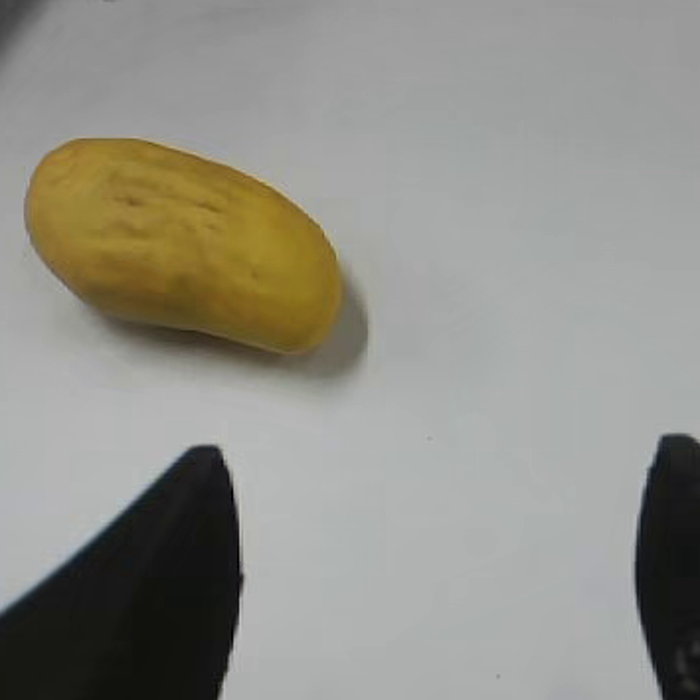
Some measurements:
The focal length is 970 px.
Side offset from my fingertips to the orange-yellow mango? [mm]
I'd say 79 millimeters to the left.

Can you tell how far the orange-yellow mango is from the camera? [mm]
Close to 308 millimeters.

